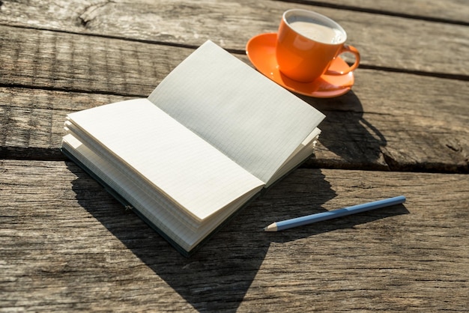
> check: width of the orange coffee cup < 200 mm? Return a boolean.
True
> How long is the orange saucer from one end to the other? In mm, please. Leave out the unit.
137
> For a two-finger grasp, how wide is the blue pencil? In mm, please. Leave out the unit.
8
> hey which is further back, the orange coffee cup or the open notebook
orange coffee cup
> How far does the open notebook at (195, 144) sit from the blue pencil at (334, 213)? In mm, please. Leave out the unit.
155
